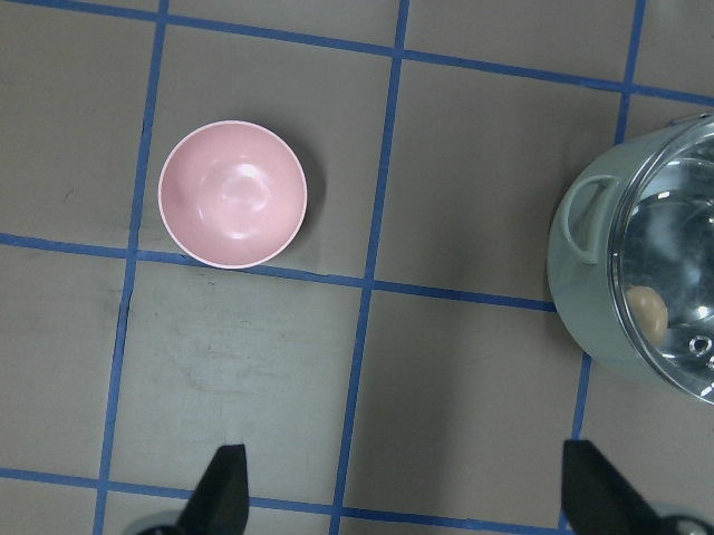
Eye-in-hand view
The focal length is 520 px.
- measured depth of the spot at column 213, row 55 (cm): 52.5
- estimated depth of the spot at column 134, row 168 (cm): 52.5
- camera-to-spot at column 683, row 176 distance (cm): 49.4
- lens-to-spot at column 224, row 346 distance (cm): 53.1
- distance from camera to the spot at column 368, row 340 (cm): 53.7
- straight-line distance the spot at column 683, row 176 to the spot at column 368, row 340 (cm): 34.6
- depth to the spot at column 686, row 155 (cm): 47.5
